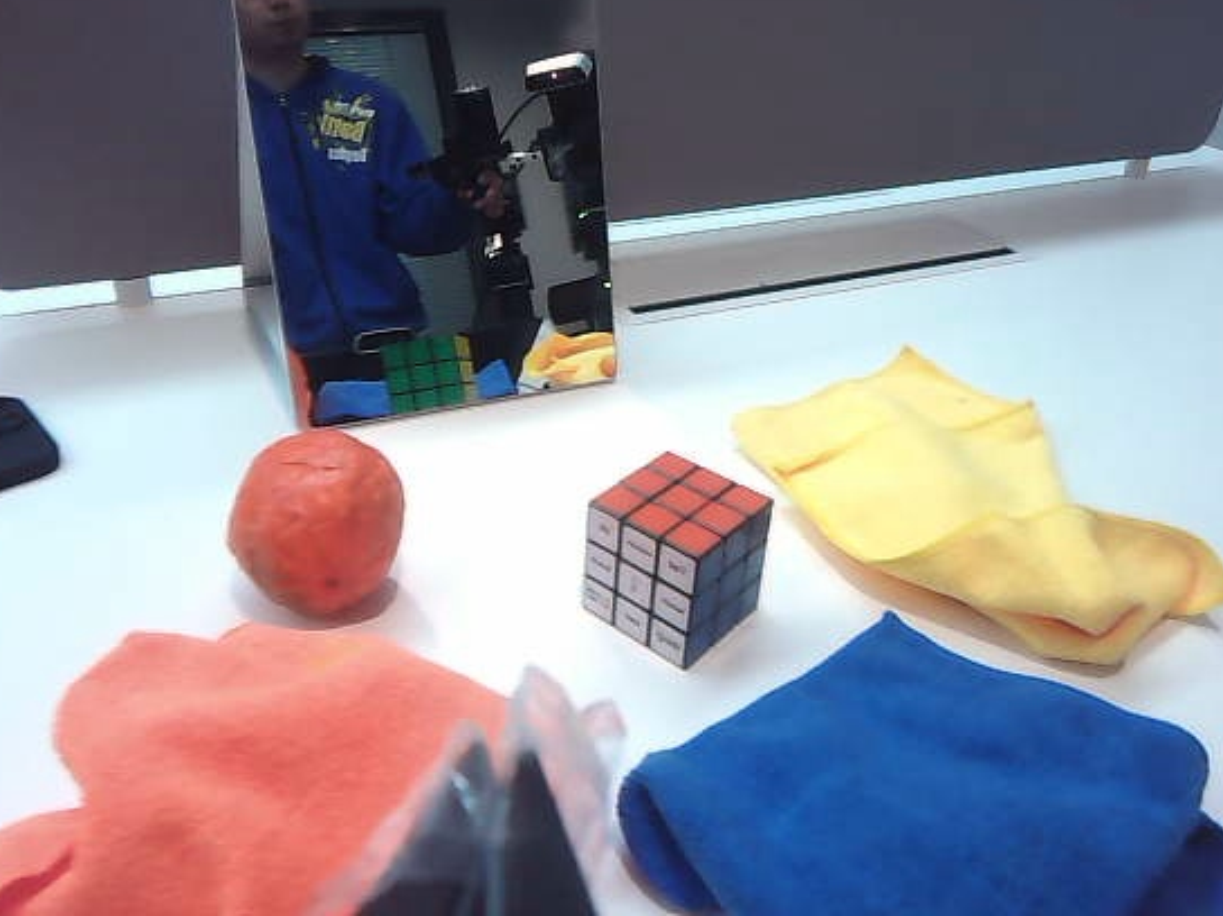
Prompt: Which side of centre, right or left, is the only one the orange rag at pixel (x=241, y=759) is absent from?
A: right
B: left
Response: A

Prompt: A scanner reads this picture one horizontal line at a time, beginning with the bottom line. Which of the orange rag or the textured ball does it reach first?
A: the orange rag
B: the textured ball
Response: A

